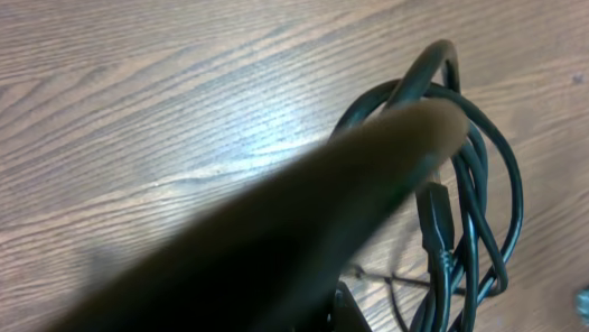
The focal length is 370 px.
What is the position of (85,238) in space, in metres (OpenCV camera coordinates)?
(-0.187, 0.065, 0.337)

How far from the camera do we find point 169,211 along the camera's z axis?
0.35 meters

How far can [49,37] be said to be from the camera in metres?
0.35

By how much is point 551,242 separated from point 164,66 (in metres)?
0.47

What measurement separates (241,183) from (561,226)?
1.239ft

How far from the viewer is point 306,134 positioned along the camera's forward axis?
377 mm

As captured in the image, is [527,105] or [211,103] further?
[527,105]

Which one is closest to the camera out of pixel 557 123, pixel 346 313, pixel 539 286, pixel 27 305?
pixel 346 313

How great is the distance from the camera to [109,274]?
337mm

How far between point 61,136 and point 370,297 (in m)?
0.33

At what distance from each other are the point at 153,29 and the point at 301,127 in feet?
0.57

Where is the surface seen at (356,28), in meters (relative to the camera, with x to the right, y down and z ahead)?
(0.069, -0.151, 0.398)

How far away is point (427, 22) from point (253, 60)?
206mm

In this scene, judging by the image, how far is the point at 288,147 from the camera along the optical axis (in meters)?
0.37

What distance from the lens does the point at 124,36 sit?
361 mm

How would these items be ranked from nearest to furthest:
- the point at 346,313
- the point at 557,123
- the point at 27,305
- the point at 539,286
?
the point at 346,313 → the point at 27,305 → the point at 539,286 → the point at 557,123

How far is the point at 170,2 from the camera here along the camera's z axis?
371mm

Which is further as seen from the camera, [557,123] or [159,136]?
[557,123]

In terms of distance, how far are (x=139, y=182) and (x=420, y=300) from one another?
1.003 ft

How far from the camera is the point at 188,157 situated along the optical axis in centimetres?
35.7

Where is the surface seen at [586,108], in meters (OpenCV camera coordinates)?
(0.369, -0.073, 0.433)

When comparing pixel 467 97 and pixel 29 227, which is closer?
pixel 29 227

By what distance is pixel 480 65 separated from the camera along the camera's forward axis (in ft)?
1.37
